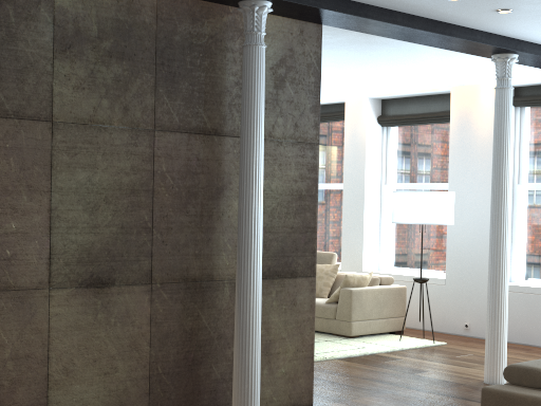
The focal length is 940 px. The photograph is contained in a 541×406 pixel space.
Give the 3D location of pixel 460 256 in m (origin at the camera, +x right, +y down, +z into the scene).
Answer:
(2.30, 0.65, 11.47)

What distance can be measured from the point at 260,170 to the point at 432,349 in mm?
4716

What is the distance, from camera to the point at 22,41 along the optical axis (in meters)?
5.44

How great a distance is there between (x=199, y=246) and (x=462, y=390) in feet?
9.70

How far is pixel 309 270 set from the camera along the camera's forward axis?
7081 millimetres

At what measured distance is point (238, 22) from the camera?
21.6 feet

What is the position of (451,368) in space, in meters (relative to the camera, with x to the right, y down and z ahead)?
(1.74, 1.60, 9.08)

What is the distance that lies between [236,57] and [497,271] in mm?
3251

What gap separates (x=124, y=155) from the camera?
5.94 m

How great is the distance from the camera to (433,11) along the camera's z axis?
7.05 metres

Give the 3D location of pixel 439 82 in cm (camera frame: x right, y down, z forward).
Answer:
(195, -139, 1105)

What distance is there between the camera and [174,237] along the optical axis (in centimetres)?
622

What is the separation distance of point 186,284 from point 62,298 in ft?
3.12

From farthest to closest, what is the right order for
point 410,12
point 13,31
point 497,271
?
point 497,271 → point 410,12 → point 13,31

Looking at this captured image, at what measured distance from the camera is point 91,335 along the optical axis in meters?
5.78

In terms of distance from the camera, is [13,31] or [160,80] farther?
[160,80]

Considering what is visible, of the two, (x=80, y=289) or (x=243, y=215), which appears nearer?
(x=80, y=289)

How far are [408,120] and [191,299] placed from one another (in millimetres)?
6718

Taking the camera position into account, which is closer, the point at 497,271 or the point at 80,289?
the point at 80,289

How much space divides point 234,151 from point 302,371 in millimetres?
1775

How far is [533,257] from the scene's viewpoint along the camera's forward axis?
11.1 m

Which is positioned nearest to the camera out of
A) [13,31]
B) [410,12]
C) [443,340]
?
[13,31]

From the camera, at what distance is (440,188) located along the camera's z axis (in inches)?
477
